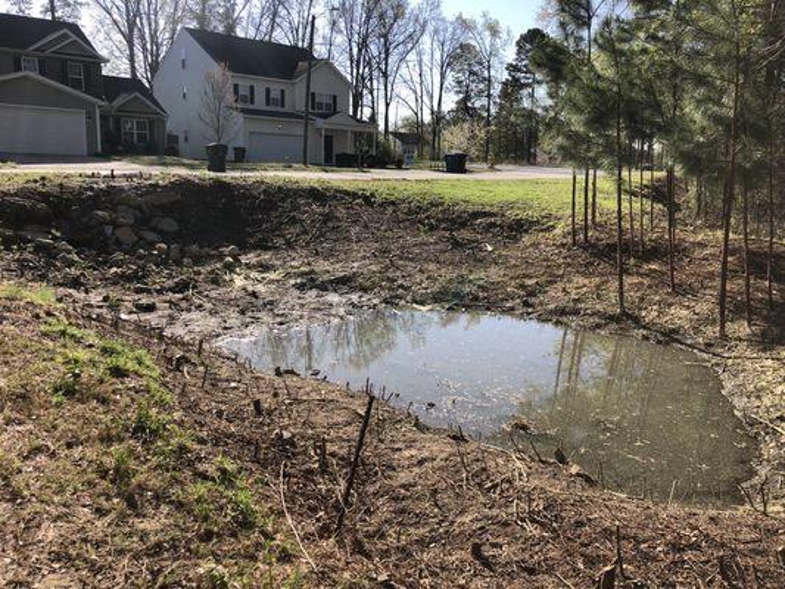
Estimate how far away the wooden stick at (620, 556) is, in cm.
400.8
